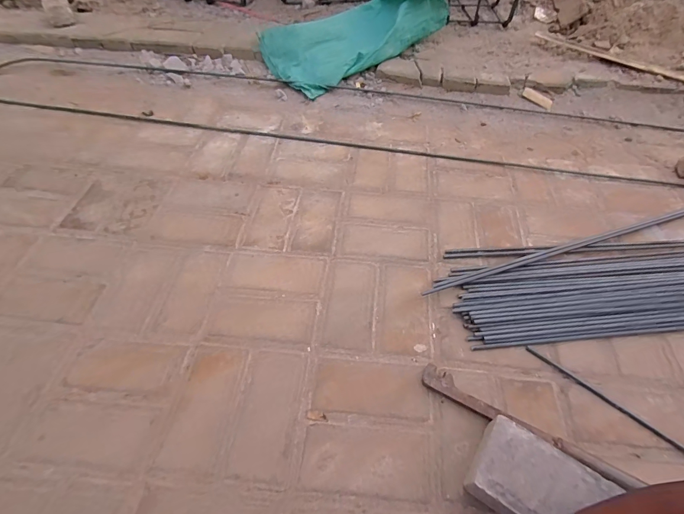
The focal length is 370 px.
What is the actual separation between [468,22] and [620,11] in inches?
21.04

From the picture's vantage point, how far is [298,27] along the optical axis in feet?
3.941

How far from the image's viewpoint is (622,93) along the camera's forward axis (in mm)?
1077

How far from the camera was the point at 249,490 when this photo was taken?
55.1 centimetres

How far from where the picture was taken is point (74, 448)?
590mm

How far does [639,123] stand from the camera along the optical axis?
3.434 feet

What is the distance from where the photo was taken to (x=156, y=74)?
1.211 m

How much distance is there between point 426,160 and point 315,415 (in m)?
0.678

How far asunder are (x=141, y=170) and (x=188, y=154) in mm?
119

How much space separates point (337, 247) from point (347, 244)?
0.022m

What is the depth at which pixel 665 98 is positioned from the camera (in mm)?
1060

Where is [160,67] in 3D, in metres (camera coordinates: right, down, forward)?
(-0.583, -0.616, 1.218)

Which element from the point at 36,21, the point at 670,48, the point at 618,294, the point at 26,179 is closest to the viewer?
the point at 618,294

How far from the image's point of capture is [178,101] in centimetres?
115.2

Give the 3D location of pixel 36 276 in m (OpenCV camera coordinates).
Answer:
(-0.596, 0.036, 0.778)

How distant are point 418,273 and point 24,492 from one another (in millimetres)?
685

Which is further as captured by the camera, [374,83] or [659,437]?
[374,83]

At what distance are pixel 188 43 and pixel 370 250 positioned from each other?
104.0 centimetres

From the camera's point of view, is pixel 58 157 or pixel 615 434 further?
pixel 58 157

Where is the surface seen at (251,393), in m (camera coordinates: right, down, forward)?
(-0.146, 0.222, 0.636)

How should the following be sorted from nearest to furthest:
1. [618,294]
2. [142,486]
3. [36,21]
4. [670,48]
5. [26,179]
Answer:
[142,486] < [618,294] < [26,179] < [670,48] < [36,21]

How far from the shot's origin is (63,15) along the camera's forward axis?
1.350 metres

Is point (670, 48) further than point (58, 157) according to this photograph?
Yes
